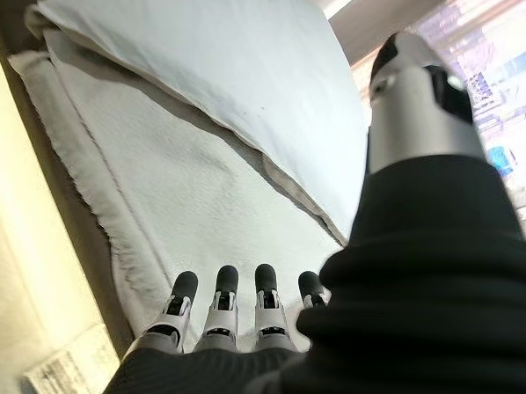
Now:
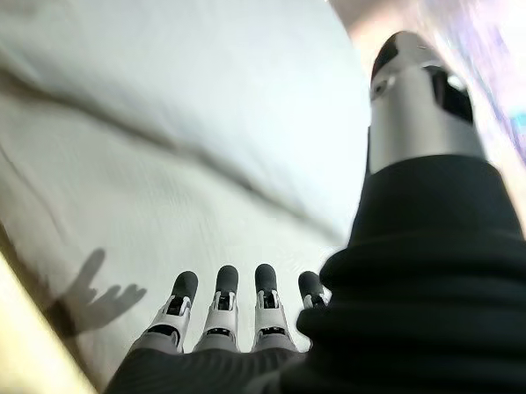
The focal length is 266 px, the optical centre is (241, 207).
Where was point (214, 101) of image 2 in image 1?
[244, 91]
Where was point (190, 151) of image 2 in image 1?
[222, 126]
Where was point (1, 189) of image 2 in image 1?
[72, 135]
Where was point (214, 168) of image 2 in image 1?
[237, 142]
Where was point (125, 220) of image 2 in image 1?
[165, 171]
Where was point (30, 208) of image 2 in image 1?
[94, 152]
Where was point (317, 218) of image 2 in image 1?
[312, 196]
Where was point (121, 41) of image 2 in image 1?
[183, 37]
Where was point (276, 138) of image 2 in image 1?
[287, 127]
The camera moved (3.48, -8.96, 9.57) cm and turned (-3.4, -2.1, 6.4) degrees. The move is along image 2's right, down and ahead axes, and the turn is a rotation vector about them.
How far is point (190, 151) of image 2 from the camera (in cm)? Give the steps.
In image 1: (222, 126)
Lens distortion: small
With the camera's turn undone = (222, 126) rotated by (3.4, 2.1, -6.4) degrees = (222, 111)
Parallax in y = 111 − 151 = -40 px
Pixels from centre = 111 − 207 = -96 px
Depth = (focal length × move down − pixels from centre × move ahead) ÷ parallax = (266 × (-8.96) − (-96) × 9.57) ÷ (-40) = (-2383.36 − (-918.72)) ÷ (-40) = -1464.64 ÷ (-40) = 36.6 cm
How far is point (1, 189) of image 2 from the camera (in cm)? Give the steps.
In image 1: (72, 135)
Lens distortion: small
With the camera's turn undone = (72, 135) rotated by (3.4, 2.1, -6.4) degrees = (75, 138)
Parallax in x = 75 − 1 = 74 px
Pixels from centre = 75 − 241 = -166 px
Depth = (focal length × move right − pixels from centre × move ahead) ÷ parallax = (266 × 3.48 − (-166) × 9.57) ÷ 74 = (925.68 − (-1588.62)) ÷ 74 = 2514.3 ÷ 74 = 34.0 cm
